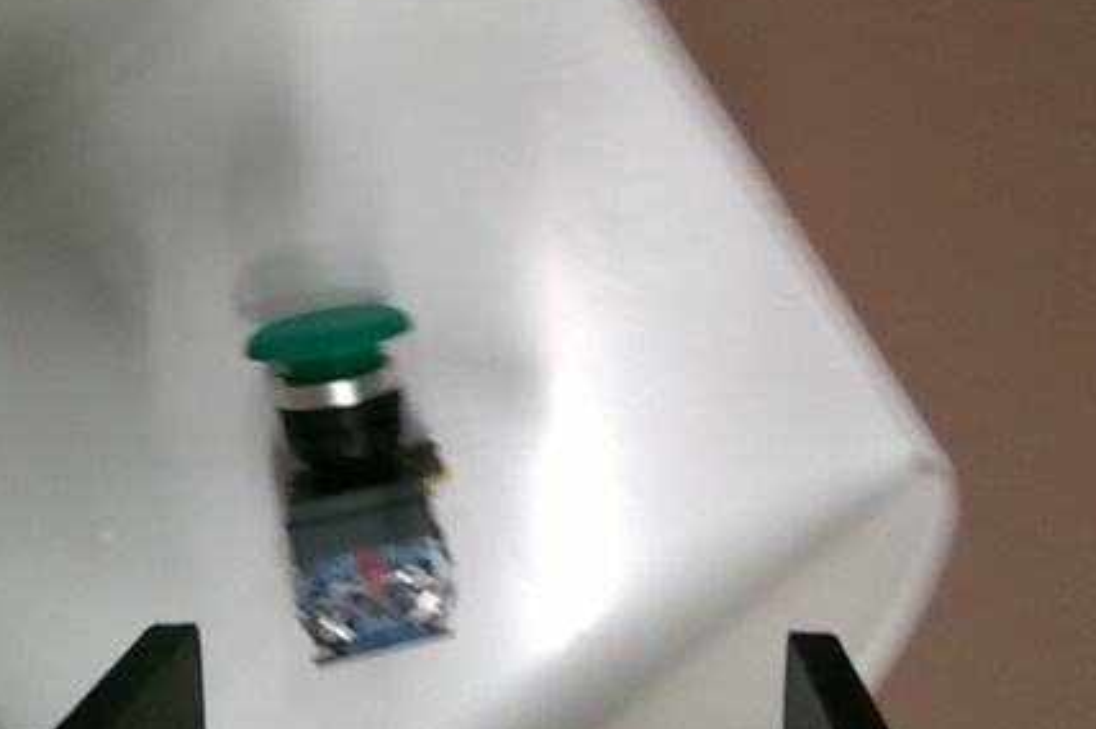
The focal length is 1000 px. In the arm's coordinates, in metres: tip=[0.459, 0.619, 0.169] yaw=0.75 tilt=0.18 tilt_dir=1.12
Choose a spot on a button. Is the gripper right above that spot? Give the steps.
Button: pixel (350, 473)
Spot straight below the gripper: (461, 502)
Gap right in the image ≈ -0.028 m
Gap up in the image ≈ 0.012 m
Image right, in the arm's axes = (cos(yaw), sin(yaw)) = (cos(0.75), sin(0.75)) = (0.732, 0.682)
Image up, in the arm's axes = (-sin(yaw), cos(yaw)) = (-0.682, 0.732)
Move = gap right × image right + gap up × image up = -0.028 × (0.732, 0.682) + 0.012 × (-0.682, 0.732) = (-0.029, -0.010) m
New position = tip + move = (0.459, 0.619) + (-0.029, -0.010) = (0.430, 0.609) m
Distance to move = √((-0.029)² + (-0.010)²) = 0.031 m
Lined up (within 0.02 m)? 0.031 ≥ 0.02, so no
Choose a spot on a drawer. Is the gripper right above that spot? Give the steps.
Drawer: pixel (820, 370)
Spot straight below the gripper: (461, 502)
Gap right in the image ≈ 0.101 m
Gap up in the image ≈ 0.031 m
Image right, in the arm's axes = (cos(yaw), sin(yaw)) = (cos(0.75), sin(0.75)) = (0.732, 0.682)
Image up, in the arm's axes = (-sin(yaw), cos(yaw)) = (-0.682, 0.732)
Move = gap right × image right + gap up × image up = 0.101 × (0.732, 0.682) + 0.031 × (-0.682, 0.732) = (0.053, 0.092) m
New position = tip + move = (0.459, 0.619) + (0.053, 0.092) = (0.512, 0.711) m
Distance to move = √(0.053² + 0.092²) = 0.106 m
Lined up (within 0.02 m)? 0.106 ≥ 0.02, so no
